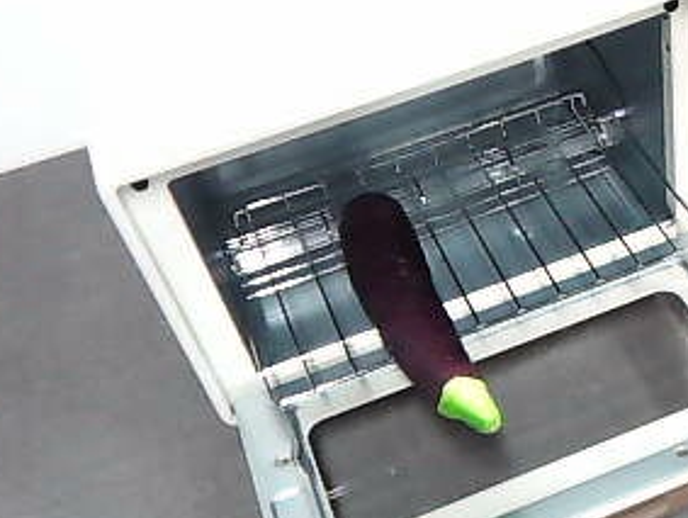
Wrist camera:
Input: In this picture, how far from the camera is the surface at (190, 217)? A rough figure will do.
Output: 23 inches.
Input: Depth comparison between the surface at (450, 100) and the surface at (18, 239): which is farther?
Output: The surface at (18, 239).
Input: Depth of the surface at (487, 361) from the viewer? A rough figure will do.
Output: 26 inches.
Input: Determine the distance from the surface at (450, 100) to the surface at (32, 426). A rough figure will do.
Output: 13 inches.
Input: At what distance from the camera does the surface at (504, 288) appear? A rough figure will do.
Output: 25 inches.
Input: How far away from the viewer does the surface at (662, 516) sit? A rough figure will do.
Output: 22 inches.
